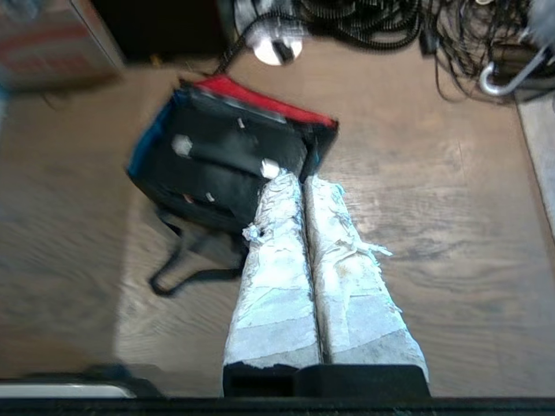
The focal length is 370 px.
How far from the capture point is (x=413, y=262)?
690 millimetres

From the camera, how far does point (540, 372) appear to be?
0.625 m

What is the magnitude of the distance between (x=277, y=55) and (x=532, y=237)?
64.7 cm

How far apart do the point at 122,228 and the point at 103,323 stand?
0.185 meters

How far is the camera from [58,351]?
2.219 ft

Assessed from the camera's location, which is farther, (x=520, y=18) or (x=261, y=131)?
(x=520, y=18)

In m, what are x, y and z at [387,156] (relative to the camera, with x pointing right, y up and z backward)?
(0.224, 0.106, -0.762)

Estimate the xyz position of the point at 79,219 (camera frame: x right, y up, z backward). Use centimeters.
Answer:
(-41.1, -2.5, -75.8)

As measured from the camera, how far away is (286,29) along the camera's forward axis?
859 millimetres

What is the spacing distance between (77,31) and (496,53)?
87.6 centimetres

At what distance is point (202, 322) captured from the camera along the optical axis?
0.680 metres

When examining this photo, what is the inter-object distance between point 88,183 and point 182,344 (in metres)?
0.396

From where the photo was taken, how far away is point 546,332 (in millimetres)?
644

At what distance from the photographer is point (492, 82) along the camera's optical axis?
0.782m

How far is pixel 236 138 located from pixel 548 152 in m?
0.617

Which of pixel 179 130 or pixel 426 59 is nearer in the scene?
pixel 179 130

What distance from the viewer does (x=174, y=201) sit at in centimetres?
59.9

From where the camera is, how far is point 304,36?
0.865 metres

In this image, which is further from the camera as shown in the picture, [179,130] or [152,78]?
[152,78]

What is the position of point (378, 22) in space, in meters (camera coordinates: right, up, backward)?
(0.228, 0.417, -0.837)

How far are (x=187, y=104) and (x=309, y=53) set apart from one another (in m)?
0.347
